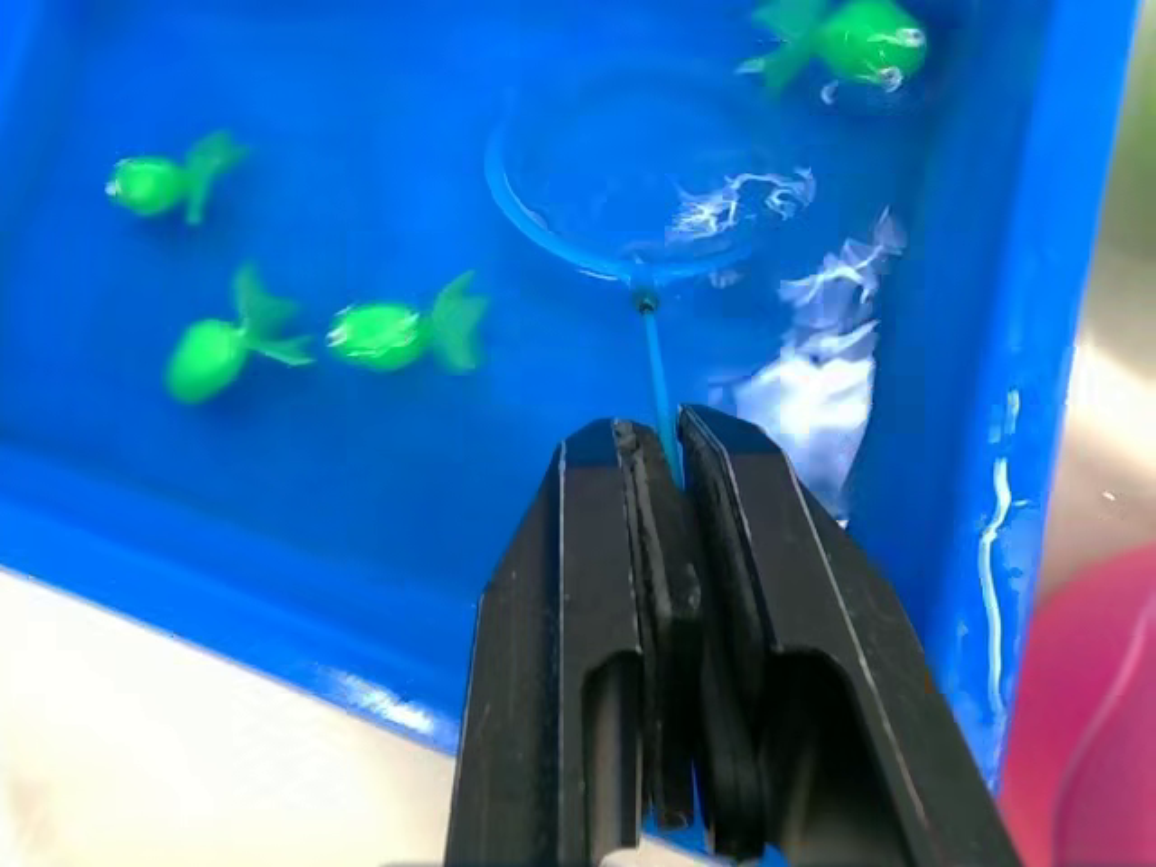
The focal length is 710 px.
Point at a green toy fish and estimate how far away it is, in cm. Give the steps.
Position in the image: (374, 335)
Edge pixels: (344, 358), (481, 318)
Size in pixels = √((481 − 344)² + (358 − 318)²) = 143 px
Actual size ≈ 3.0 cm
Distance = focal length × actual size / size in pixels = 710 × 3.0 / 143 = 14.9 cm
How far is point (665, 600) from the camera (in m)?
0.062
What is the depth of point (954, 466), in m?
0.095
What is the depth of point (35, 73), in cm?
17.3
